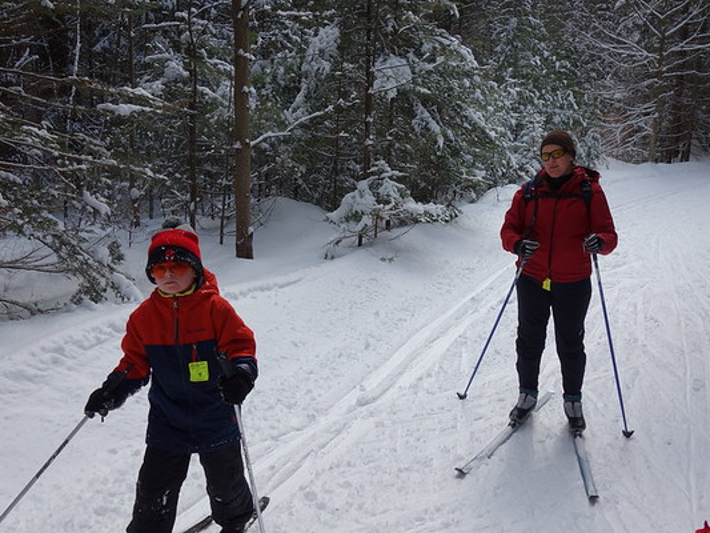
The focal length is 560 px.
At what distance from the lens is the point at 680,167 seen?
23.5 meters

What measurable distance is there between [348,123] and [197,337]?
9099mm

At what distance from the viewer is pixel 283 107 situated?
11797 mm

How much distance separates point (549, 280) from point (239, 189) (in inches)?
251

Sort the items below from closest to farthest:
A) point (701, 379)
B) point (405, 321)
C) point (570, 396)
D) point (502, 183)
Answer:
point (570, 396), point (701, 379), point (405, 321), point (502, 183)

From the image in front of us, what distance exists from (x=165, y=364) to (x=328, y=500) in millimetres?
1582

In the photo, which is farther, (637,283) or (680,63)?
(680,63)

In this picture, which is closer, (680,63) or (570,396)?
(570,396)

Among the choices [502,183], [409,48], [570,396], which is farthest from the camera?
[502,183]

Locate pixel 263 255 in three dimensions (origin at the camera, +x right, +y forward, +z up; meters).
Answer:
(-1.70, 10.49, 0.21)

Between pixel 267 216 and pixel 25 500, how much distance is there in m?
8.95

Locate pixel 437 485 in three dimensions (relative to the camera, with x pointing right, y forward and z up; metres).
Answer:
(0.60, 4.11, -1.58)

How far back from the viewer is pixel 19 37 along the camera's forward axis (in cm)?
1224

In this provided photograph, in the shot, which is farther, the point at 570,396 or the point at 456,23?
the point at 456,23

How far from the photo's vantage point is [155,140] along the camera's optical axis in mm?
12361

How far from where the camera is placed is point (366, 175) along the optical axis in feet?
35.1

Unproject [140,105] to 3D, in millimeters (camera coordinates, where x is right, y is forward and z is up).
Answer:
(-2730, 7173, 2047)

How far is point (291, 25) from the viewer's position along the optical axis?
11.8 m

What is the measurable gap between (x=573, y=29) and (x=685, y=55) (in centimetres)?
516

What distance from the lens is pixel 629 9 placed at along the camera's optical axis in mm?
26407

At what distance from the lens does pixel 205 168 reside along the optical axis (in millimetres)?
12917

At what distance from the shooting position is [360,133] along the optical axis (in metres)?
11.5

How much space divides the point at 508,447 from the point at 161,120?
366 inches
